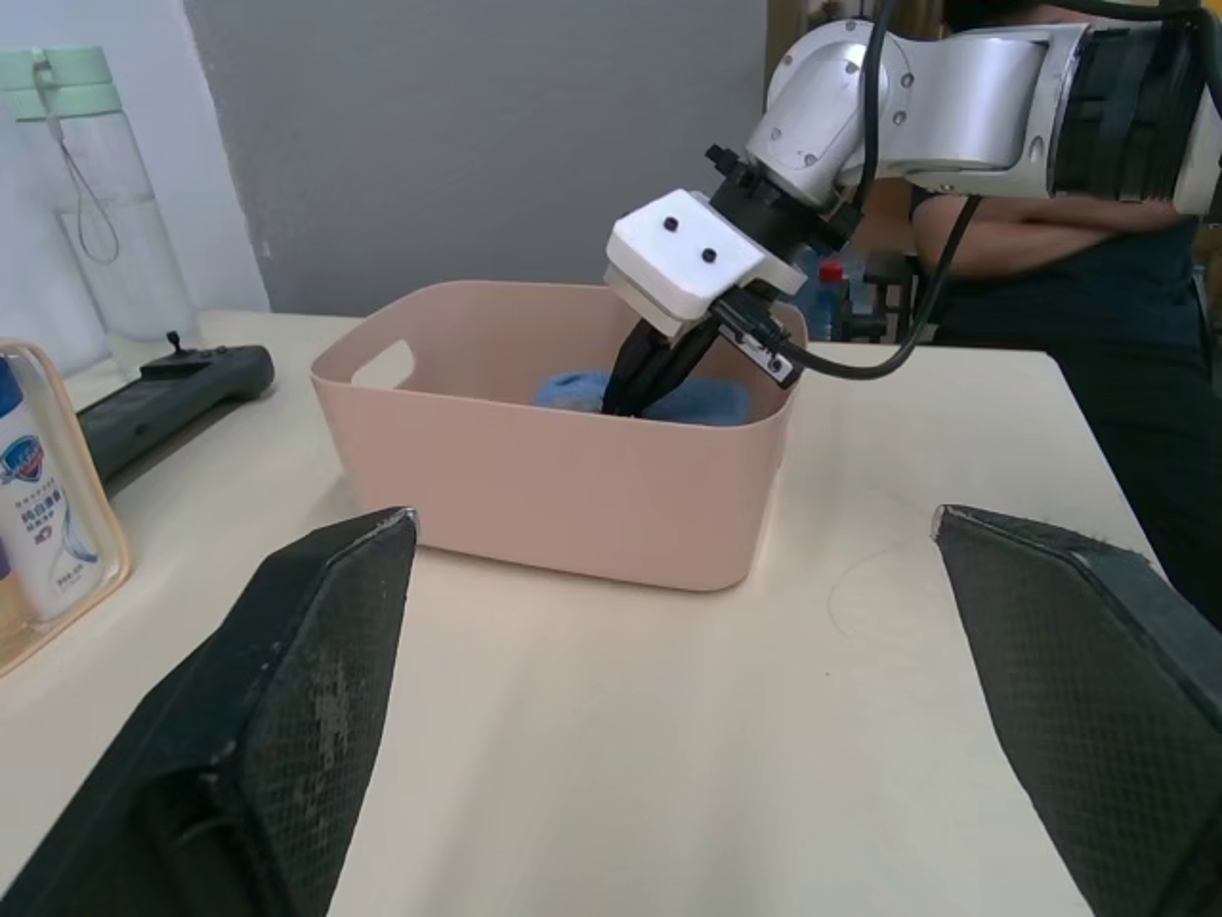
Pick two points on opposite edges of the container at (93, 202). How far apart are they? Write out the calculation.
Real size ≈ 7.2 cm
Endpoints: (56, 217), (148, 180)
Apparent size = √((148 − 56)² + (217 − 180)²) = 99 px
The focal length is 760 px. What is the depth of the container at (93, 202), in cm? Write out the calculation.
Depth = focal length × real size ÷ apparent size = 760 × 7.2 ÷ 99 = 55.3 cm
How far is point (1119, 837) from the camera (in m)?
0.066
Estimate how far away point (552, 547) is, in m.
0.356
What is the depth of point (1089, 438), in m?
0.458
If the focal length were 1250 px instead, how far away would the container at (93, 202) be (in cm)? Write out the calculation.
Depth = focal length × real size ÷ apparent size = 1250 × 7.2 ÷ 99 = 90.9 cm
